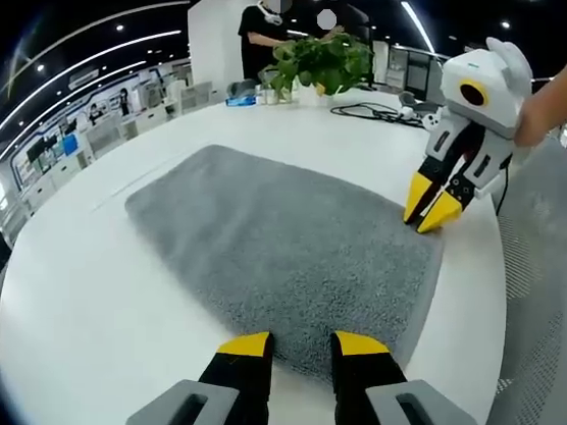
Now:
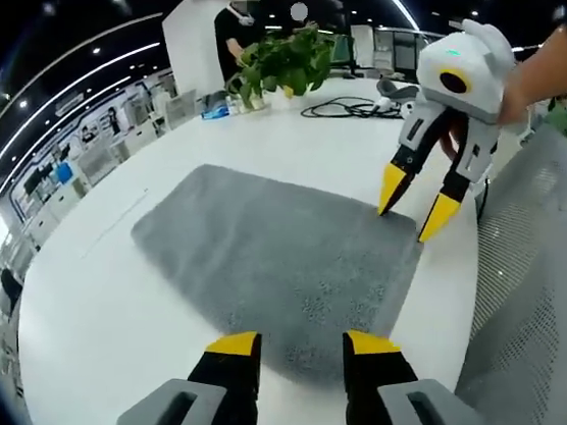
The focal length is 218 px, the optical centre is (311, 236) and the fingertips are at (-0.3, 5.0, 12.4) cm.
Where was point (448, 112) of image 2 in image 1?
[471, 126]
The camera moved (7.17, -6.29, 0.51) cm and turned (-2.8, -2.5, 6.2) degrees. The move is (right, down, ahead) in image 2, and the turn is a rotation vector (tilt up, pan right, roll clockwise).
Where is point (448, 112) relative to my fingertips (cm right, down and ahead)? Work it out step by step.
In image 1: (471, 126)
Lens distortion: too large to triangulate
Depth ≈ 16.0 cm
Right of the camera ≈ 13.8 cm
Down from the camera ≈ -12.5 cm
From the fingertips = (right, down, depth) - fingertips = (13.8, -12.5, 16.0) - (-0.3, 5.0, 12.4) = (14.1, -17.5, 3.6) cm
If I closed now, would that point be between the fingertips? no
